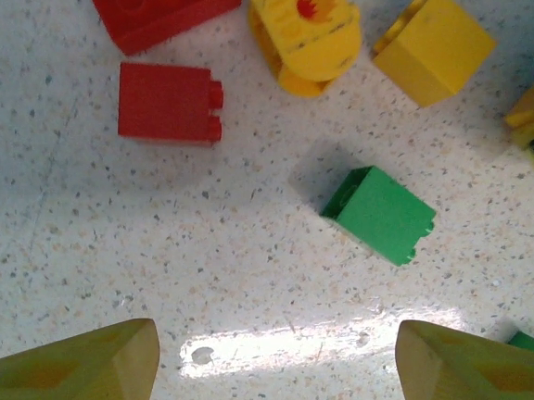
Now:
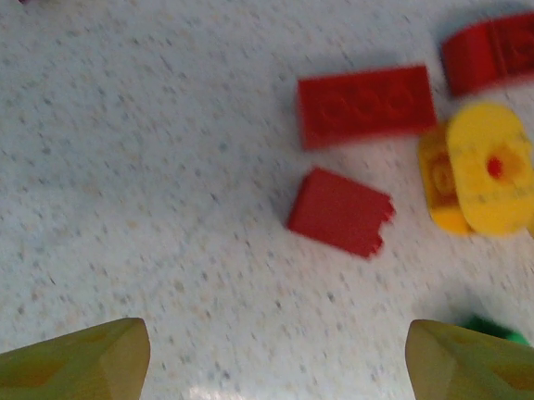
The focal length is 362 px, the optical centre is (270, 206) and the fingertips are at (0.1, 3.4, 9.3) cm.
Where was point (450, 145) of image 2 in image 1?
out of view
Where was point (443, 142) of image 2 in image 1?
out of view
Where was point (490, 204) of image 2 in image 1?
[311, 46]
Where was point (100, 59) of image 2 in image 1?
out of view
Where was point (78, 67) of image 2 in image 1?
out of view
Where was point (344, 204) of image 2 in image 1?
[165, 92]
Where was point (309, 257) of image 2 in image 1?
[171, 163]
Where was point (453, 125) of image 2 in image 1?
out of view
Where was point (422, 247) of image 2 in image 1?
[281, 120]
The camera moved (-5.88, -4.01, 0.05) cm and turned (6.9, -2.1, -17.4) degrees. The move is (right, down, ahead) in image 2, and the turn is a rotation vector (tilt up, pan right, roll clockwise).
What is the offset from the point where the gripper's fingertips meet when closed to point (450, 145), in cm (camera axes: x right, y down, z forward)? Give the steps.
In image 1: out of view, so can't triangulate
Depth by eye ~ 16.4 cm
Right of the camera = (x - centre x) * depth / focal length = (450 - 270) * 16.4 / 362 = 8.2 cm
Down from the camera = (y - centre y) * depth / focal length = (145 - 206) * 16.4 / 362 = -2.8 cm
Offset = (right, down, depth) - fingertips = (8.2, -2.8, 16.4) - (0.1, 3.4, 9.3) = (8.1, -6.2, 7.1) cm
Would the fingertips close on that exact spot? no
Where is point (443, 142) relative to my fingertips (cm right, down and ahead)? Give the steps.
In image 1: out of view, so can't triangulate
Depth by eye ~ 17.4 cm
Right of the camera = (x - centre x) * depth / focal length = (443 - 270) * 17.4 / 362 = 8.3 cm
Down from the camera = (y - centre y) * depth / focal length = (142 - 206) * 17.4 / 362 = -3.1 cm
Offset = (right, down, depth) - fingertips = (8.3, -3.1, 17.4) - (0.1, 3.4, 9.3) = (8.2, -6.5, 8.1) cm
Would the fingertips close on that exact spot? no
